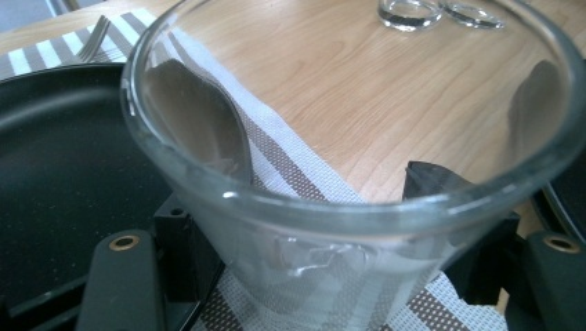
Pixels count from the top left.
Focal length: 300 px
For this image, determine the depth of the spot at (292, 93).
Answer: 0.211 metres
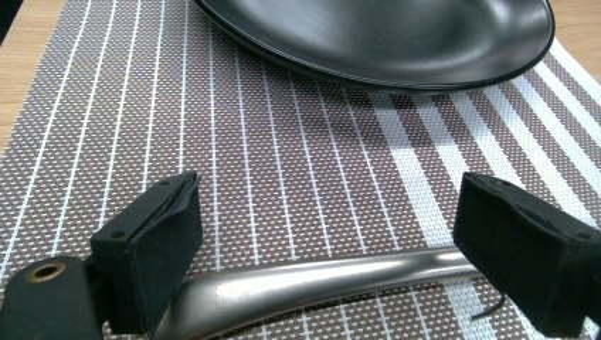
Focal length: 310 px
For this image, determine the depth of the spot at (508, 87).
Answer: 0.173 metres
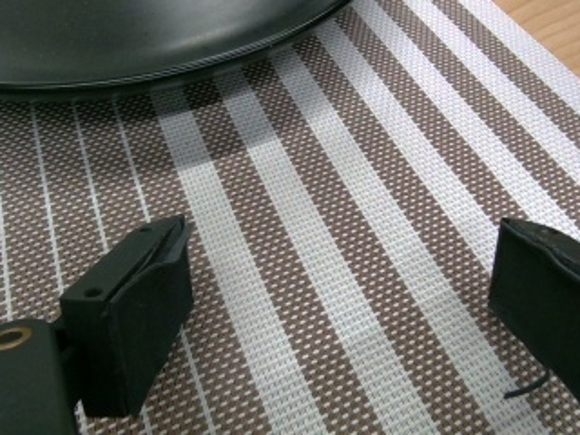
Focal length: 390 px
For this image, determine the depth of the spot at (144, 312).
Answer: 0.069 metres
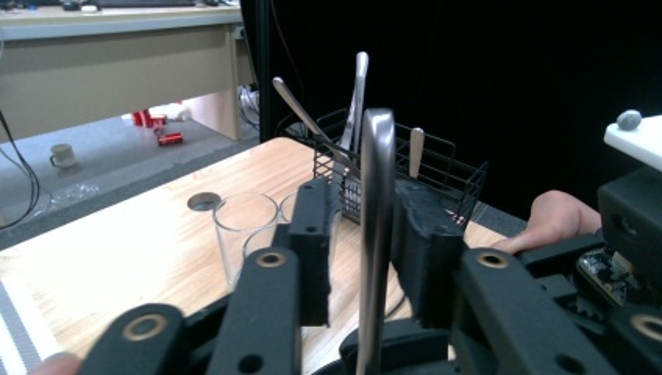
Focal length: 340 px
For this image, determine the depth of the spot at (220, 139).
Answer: 2.122 metres
